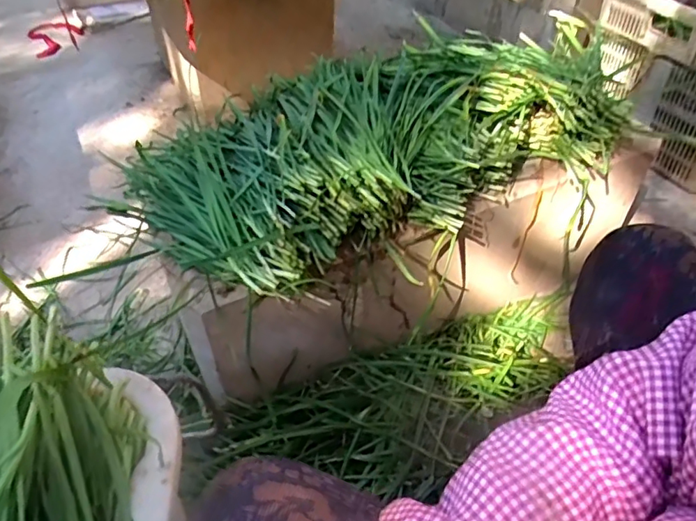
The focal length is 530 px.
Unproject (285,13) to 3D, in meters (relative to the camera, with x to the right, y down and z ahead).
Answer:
(-0.141, -0.560, 1.200)

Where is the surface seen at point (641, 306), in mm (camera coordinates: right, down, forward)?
(301, 47, 543)

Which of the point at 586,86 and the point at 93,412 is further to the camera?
the point at 586,86

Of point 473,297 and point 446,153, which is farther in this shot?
point 473,297

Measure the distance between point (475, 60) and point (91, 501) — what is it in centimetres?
73.7

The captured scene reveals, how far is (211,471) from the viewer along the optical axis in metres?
0.684

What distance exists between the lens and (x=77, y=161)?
131.6cm

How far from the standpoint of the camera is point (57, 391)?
369 mm

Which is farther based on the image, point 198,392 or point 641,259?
point 198,392

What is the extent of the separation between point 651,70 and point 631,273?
3.009 feet

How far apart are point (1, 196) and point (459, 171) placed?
3.521 feet

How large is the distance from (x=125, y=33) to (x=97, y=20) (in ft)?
0.303

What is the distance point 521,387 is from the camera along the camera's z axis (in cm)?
82.6

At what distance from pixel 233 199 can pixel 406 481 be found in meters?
0.433

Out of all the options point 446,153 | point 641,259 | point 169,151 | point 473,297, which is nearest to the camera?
point 641,259

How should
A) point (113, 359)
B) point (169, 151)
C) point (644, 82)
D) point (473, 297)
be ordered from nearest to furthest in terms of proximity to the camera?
point (169, 151) → point (113, 359) → point (473, 297) → point (644, 82)

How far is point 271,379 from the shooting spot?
774 mm

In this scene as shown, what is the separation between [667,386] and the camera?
0.310m

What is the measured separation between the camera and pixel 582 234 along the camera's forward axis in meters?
0.983

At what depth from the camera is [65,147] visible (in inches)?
53.62

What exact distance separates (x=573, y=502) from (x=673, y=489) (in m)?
0.062

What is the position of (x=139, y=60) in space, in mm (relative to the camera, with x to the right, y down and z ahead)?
(-646, -618, 1638)

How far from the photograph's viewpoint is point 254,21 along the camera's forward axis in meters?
1.163
